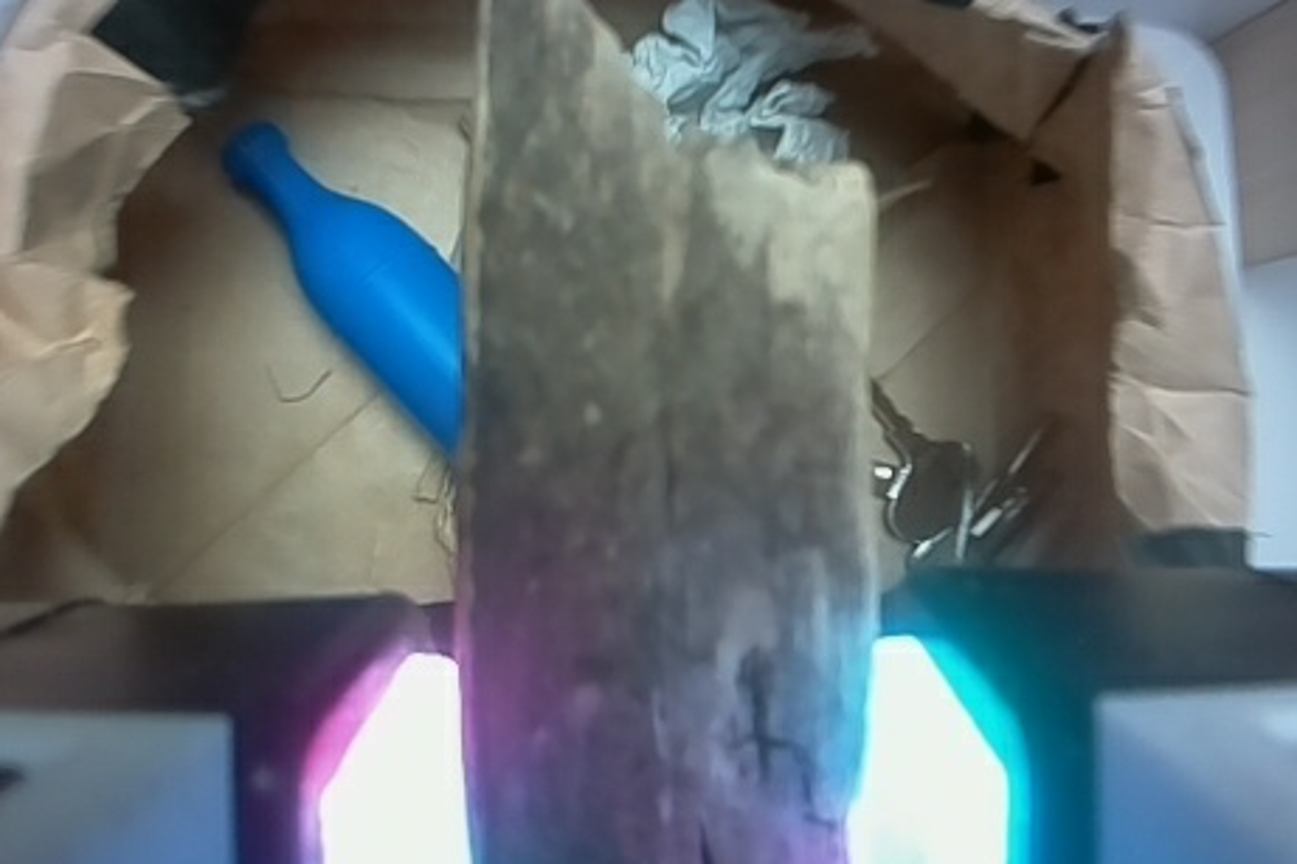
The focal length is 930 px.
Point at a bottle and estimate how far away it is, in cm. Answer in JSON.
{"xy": [378, 285], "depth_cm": 21.7}
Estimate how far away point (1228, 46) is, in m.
0.29
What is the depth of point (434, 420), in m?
0.22
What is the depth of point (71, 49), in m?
0.14
